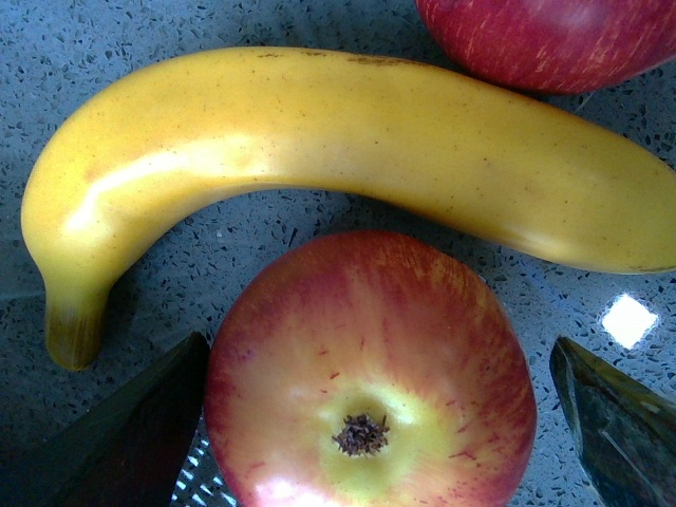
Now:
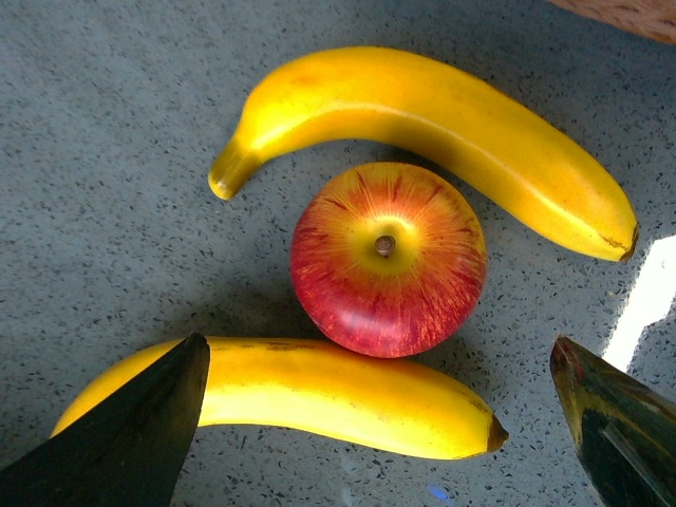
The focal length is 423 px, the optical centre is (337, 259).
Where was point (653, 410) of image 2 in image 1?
on the gripper
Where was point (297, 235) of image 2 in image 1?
out of view
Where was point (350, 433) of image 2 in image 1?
[472, 210]
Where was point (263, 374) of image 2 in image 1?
[340, 100]
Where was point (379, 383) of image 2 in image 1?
[535, 131]
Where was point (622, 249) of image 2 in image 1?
out of view
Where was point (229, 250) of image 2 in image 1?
out of view
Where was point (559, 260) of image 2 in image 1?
out of view
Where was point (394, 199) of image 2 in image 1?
out of view
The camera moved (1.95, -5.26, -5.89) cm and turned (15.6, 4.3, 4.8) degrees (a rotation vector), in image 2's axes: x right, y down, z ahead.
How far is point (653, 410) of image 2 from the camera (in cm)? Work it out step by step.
Match in image 1: it moves with the camera, so can't triangulate
Estimated depth ≈ 7.3 cm
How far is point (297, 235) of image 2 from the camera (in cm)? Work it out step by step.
Match in image 1: out of view, so can't triangulate
Estimated depth ≈ 15.4 cm
